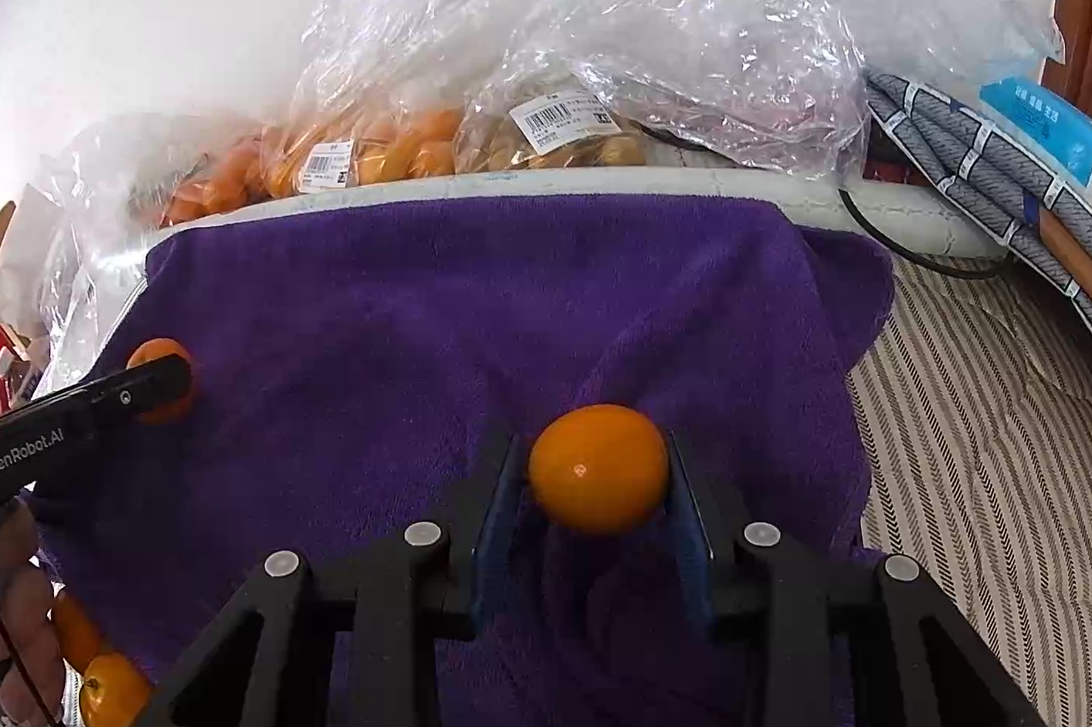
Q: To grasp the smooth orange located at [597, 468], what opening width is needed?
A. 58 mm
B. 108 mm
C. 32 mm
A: C.
